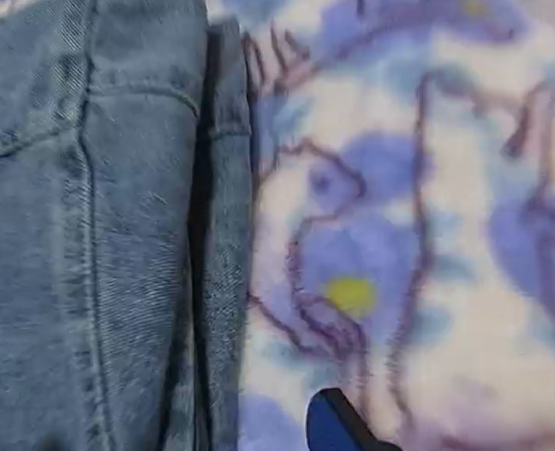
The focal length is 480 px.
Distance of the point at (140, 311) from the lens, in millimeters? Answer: around 128mm
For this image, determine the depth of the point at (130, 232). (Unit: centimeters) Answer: around 13.8cm
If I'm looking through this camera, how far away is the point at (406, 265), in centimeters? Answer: around 13.4cm
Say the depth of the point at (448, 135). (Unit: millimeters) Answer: around 145mm
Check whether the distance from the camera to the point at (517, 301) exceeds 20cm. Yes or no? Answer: no
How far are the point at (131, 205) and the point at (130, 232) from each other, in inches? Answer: around 0.3in
